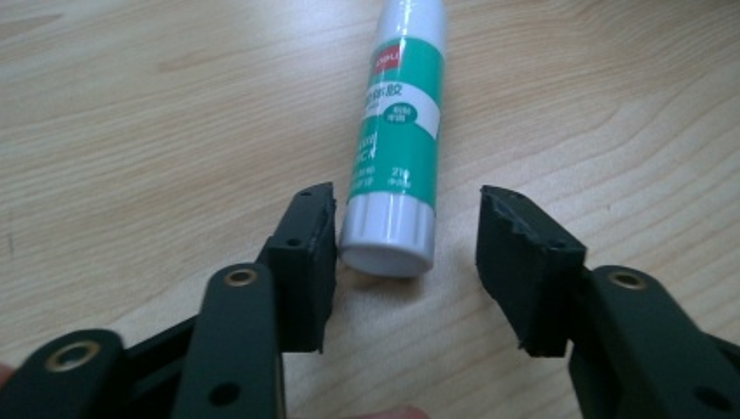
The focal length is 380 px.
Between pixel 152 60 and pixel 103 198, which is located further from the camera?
pixel 152 60

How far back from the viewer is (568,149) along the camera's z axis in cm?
12.8

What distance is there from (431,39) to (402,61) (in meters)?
0.02

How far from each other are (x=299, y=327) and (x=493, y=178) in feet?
0.26

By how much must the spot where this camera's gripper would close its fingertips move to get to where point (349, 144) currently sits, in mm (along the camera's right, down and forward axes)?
(-17, -29, 19)

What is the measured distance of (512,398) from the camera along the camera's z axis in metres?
0.09

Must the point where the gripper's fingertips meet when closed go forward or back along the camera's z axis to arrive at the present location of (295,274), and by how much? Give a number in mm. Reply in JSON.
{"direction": "back", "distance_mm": 42}

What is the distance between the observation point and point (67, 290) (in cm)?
11.0

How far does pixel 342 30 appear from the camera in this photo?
0.520ft

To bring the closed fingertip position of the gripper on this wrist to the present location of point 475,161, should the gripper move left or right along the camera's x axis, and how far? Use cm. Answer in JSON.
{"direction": "right", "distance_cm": 2.5}

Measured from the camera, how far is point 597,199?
119 mm

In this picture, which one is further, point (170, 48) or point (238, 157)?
point (170, 48)

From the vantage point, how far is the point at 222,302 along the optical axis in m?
0.06

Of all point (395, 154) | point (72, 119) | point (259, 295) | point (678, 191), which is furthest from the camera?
point (72, 119)

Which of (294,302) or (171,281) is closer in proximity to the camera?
(294,302)

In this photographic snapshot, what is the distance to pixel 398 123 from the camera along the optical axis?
0.340 feet

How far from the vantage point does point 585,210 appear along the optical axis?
0.12 metres

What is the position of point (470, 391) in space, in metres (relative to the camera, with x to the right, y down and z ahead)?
(0.026, 0.046, 0.095)

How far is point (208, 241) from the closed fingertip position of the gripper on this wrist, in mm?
60

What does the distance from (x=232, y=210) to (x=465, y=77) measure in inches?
3.84

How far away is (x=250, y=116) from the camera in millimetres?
138

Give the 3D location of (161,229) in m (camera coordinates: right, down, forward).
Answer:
(-0.065, 0.007, 0.118)

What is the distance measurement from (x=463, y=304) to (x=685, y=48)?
14.1 cm

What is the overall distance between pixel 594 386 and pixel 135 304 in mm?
114

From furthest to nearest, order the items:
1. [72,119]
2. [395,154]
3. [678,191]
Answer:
[72,119] > [678,191] > [395,154]

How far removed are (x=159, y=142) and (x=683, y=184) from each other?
0.18 meters

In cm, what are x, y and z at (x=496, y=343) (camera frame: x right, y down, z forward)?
(3.4, 3.6, 10.0)
